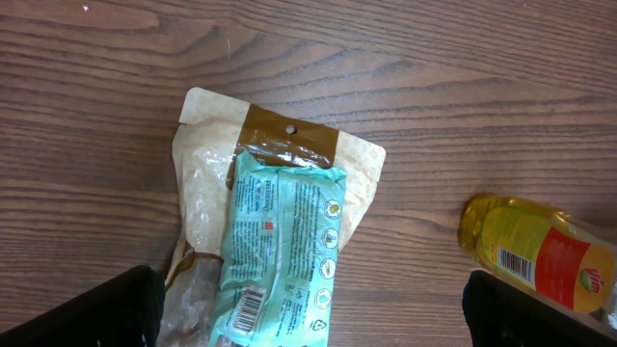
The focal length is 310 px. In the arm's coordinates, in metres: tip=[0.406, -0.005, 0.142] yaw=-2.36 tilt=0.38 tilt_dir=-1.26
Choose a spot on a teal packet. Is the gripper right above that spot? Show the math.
Teal packet: at (285, 207)
Where the gripper would land: (278, 206)
Gap right in the image ≈ 0.004 m
Gap up in the image ≈ -0.001 m
Image right, in the arm's axes = (cos(yaw), sin(yaw)) = (cos(-2.36), sin(-2.36)) = (-0.710, -0.704)
Image up, in the arm's axes = (-sin(yaw), cos(yaw)) = (0.704, -0.710)
Move = gap right × image right + gap up × image up = 0.004 × (-0.710, -0.704) + (-0.001) × (0.704, -0.710) = (-0.004, -0.002) m
Goal = tip + move = (0.406, -0.005) + (-0.004, -0.002) = (0.402, -0.007) m
Length of the move = √((-0.004)² + (-0.002)²) = 0.004 m
Lined up (within 0.02 m)? 0.004 < 0.02, so yes
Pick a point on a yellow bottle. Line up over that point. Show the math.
Yellow bottle: at (523, 239)
Where the gripper would land: (278, 206)
Gap right in the image ≈ 0.173 m
Gap up in the image ≈ -0.027 m
Image right, in the arm's axes = (cos(yaw), sin(yaw)) = (cos(-2.36), sin(-2.36)) = (-0.710, -0.704)
Image up, in the arm's axes = (-sin(yaw), cos(yaw)) = (0.704, -0.710)
Move = gap right × image right + gap up × image up = 0.173 × (-0.710, -0.704) + (-0.027) × (0.704, -0.710) = (-0.142, -0.103) m
Goal = tip + move = (0.406, -0.005) + (-0.142, -0.103) = (0.264, -0.108) m
Length of the move = √((-0.142)² + (-0.103)²) = 0.175 m
Lined up already (within 0.02 m)? 0.175 ≥ 0.02, so no
